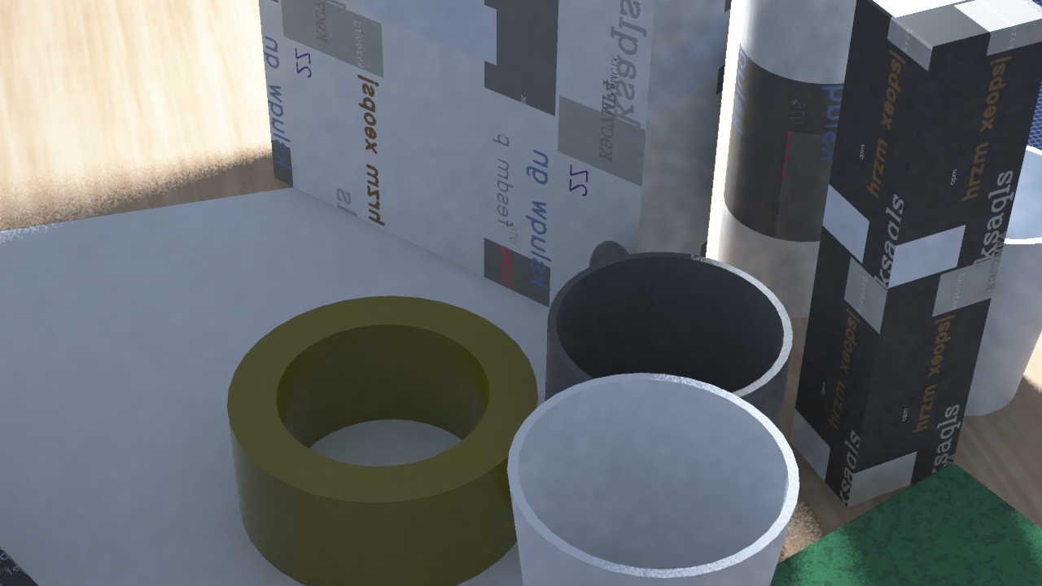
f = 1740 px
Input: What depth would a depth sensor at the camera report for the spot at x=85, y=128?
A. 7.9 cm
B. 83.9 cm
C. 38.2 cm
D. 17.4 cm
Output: B
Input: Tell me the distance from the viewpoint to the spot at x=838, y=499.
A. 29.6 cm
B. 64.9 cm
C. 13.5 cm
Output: B
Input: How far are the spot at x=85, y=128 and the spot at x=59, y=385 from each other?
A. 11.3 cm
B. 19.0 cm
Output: B
